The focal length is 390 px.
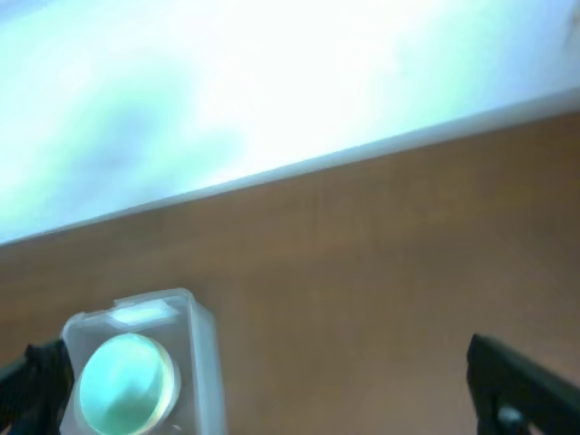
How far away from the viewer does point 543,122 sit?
1.870 ft

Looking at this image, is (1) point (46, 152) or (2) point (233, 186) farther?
(2) point (233, 186)

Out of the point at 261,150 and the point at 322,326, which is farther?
the point at 261,150

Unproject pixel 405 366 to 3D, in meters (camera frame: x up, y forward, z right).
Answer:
(-0.177, 0.476, 0.136)

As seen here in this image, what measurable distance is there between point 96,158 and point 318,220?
339 mm

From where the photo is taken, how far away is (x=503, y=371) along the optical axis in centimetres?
8.3

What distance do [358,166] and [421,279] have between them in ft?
0.63

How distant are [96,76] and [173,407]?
42.7 cm

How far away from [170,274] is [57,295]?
0.695 ft

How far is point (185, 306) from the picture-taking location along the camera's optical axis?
52.5 cm

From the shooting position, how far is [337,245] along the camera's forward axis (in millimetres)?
558

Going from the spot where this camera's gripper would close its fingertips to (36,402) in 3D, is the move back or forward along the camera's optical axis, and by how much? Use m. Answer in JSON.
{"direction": "back", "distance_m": 0.017}

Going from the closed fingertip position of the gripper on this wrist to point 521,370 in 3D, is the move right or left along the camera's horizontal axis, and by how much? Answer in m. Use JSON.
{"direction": "right", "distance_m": 0.052}

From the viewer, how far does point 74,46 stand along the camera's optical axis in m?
0.39

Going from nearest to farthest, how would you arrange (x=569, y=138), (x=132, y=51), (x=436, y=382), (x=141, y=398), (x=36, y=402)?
(x=36, y=402) → (x=132, y=51) → (x=436, y=382) → (x=141, y=398) → (x=569, y=138)

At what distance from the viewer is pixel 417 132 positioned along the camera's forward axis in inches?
23.73

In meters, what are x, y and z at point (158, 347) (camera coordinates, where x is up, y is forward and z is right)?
(-0.166, 0.488, -0.168)

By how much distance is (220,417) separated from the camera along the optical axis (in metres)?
0.48

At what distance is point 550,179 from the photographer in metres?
0.53

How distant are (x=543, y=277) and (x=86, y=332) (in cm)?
58.3

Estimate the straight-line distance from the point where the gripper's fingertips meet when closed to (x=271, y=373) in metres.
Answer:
0.44

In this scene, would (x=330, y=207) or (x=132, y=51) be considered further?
(x=330, y=207)

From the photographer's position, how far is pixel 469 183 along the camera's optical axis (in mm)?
556

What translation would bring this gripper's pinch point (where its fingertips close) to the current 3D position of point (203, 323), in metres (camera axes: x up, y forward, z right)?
(-0.101, 0.400, -0.103)

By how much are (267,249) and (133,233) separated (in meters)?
0.24

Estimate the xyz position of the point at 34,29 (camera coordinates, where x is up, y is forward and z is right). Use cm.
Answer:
(18.9, 37.1, -25.7)

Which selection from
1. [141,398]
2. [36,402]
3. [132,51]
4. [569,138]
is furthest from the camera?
[569,138]
